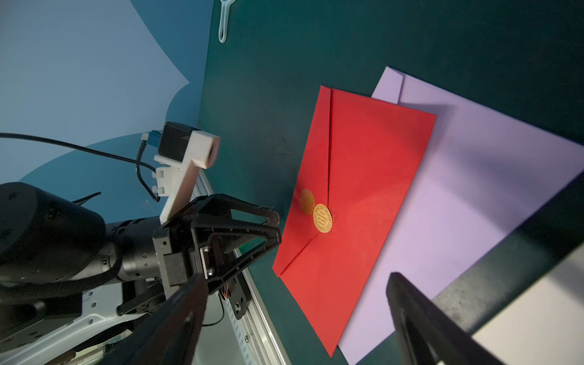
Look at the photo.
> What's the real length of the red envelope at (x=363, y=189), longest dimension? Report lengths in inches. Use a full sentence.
The longest measurement of the red envelope at (x=363, y=189) is around 9.0 in.
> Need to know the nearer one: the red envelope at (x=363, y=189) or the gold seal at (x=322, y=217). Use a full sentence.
Of the gold seal at (x=322, y=217) and the red envelope at (x=363, y=189), the one nearer the lens is the red envelope.
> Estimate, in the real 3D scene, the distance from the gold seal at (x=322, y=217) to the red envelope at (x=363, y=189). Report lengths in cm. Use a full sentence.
The distance from the gold seal at (x=322, y=217) to the red envelope at (x=363, y=189) is 5.5 cm.
